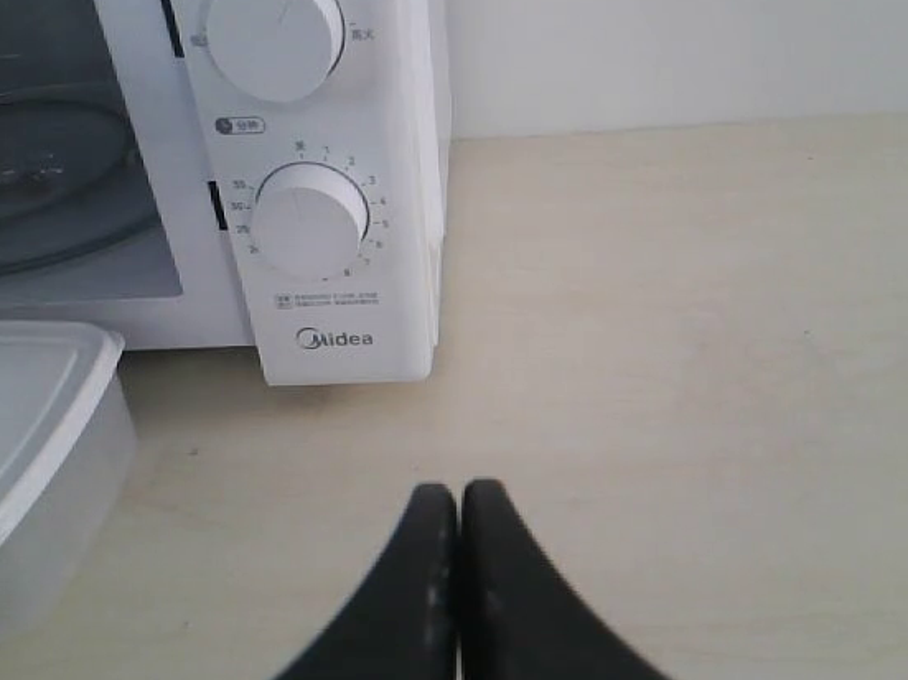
**How much more forward travel do the fingers need to be level with the container at pixel [35, 435]?**
About 183 millimetres.

**What is the depth gap between the gripper fingertips and the round white dial at pixel [272, 20], along the approach direction only?**
About 195 millimetres.

**Is the round white dial at pixel [272, 20] right of the gripper or left of it?**
Left.

